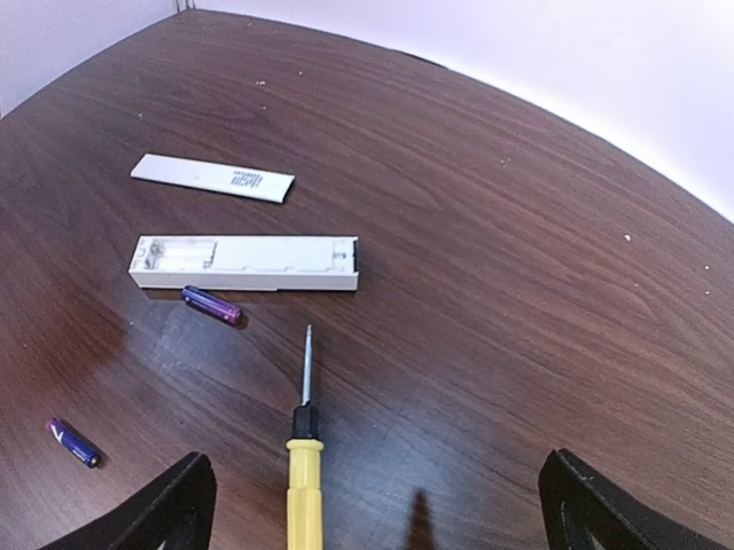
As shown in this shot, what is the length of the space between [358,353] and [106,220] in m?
0.232

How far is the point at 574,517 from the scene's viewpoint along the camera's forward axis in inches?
2.92

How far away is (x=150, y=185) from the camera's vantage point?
29.1 cm

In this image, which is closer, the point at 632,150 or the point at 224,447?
the point at 224,447

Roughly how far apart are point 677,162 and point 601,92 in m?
0.136

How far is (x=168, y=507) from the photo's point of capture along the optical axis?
67 mm

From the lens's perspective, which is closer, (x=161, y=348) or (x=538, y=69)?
(x=161, y=348)

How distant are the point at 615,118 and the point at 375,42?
34.1 cm

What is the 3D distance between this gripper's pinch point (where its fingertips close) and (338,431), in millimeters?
115

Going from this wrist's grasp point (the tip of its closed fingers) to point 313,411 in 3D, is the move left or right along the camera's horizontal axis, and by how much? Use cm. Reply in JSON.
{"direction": "left", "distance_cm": 3.3}

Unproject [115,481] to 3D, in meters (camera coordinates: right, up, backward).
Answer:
(-0.146, -0.119, -0.165)

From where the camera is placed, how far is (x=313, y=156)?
1.058 ft

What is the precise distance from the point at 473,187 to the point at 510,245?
0.213ft

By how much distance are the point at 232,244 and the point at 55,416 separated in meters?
0.167

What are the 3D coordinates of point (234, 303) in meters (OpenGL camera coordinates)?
(-0.088, -0.019, -0.238)

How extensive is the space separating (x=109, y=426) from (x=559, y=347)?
0.291m

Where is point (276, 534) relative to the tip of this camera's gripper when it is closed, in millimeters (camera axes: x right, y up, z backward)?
(-51, -80, -73)

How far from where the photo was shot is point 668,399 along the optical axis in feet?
0.722

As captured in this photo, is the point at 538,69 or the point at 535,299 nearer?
the point at 535,299

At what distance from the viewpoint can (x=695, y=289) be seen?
0.925 feet

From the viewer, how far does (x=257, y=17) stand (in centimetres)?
51.9

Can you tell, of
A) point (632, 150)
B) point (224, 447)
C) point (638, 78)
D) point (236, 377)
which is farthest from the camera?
point (632, 150)

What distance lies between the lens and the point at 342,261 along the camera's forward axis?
23.6cm

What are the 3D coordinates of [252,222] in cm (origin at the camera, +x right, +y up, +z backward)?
(-8.8, 3.7, -27.7)

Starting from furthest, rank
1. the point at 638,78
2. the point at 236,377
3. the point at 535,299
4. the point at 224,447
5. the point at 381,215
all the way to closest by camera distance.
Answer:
the point at 638,78 > the point at 381,215 > the point at 535,299 > the point at 236,377 > the point at 224,447

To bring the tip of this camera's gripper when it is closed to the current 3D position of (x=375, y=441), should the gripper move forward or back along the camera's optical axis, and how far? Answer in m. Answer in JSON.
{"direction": "forward", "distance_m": 0.107}

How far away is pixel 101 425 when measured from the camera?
182 mm
